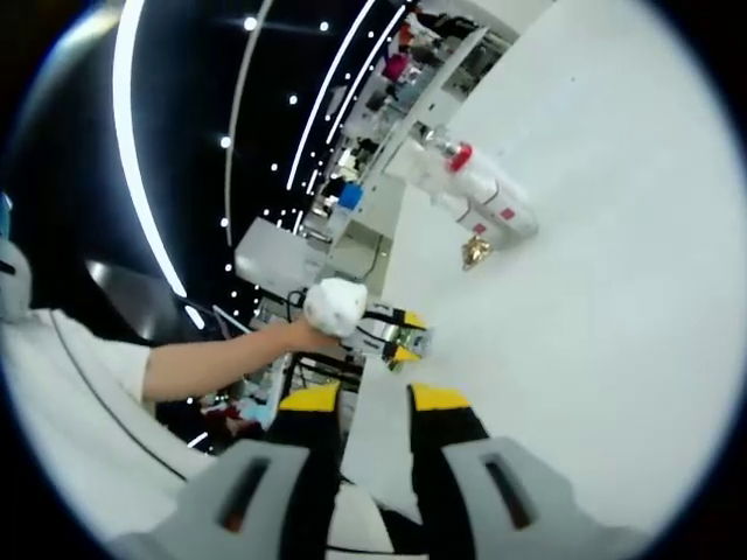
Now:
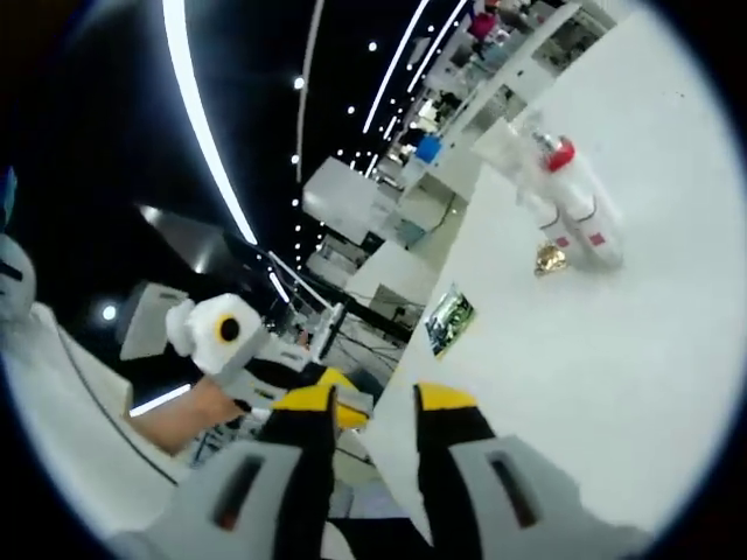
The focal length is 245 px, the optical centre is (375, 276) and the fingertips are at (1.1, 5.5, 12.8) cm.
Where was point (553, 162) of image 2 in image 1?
[456, 163]
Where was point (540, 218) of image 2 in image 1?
[455, 213]
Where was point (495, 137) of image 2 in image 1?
[404, 155]
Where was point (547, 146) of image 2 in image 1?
[449, 151]
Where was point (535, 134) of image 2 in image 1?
[437, 145]
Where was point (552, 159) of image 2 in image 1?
[454, 160]
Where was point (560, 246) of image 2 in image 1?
[479, 234]
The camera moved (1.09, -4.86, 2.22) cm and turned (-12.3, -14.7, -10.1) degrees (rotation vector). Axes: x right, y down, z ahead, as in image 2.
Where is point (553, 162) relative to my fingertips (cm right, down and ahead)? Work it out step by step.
Match in image 1: (456, 163)
Lens distortion: too large to triangulate
Depth ≈ 16.2 cm
Right of the camera ≈ 16.5 cm
Down from the camera ≈ -10.5 cm
Offset = (right, down, depth) - fingertips = (16.5, -10.5, 16.2) - (1.1, 5.5, 12.8) = (15.4, -16.0, 3.4) cm
Would the fingertips close on that exact spot? no
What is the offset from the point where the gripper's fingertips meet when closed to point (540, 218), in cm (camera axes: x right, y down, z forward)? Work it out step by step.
Match in image 1: (455, 213)
Lens distortion: too large to triangulate
Depth ≈ 20.3 cm
Right of the camera ≈ 16.9 cm
Down from the camera ≈ -5.9 cm
Offset = (right, down, depth) - fingertips = (16.9, -5.9, 20.3) - (1.1, 5.5, 12.8) = (15.8, -11.4, 7.5) cm
Would the fingertips close on that exact spot? no
